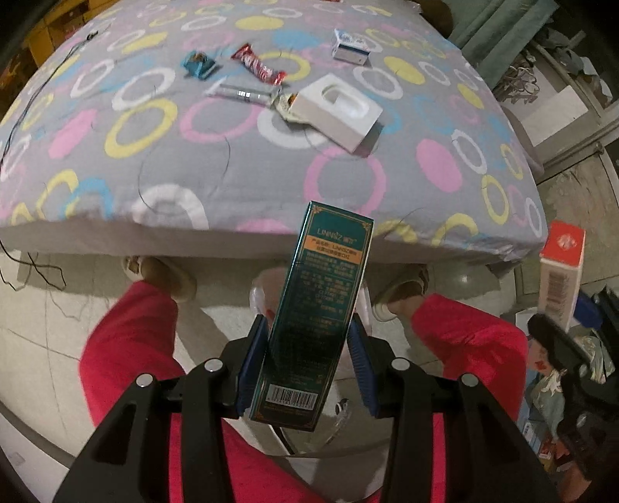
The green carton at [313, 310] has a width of 3.4 cm.
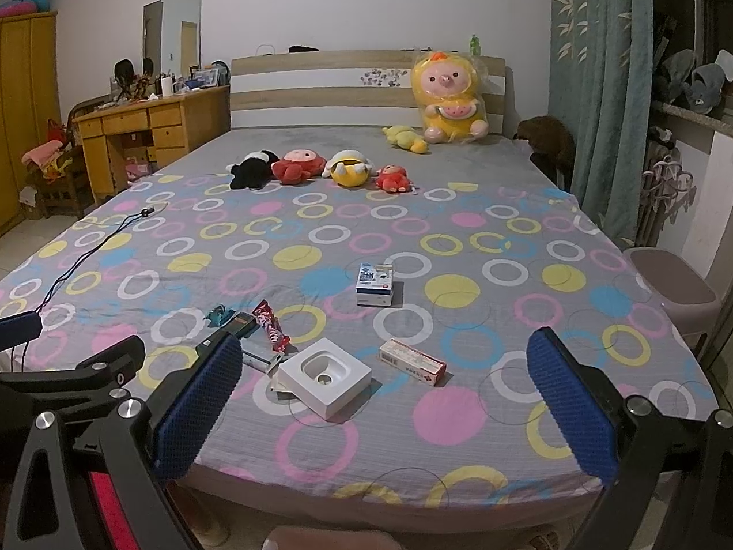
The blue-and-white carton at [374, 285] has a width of 6.9 cm.
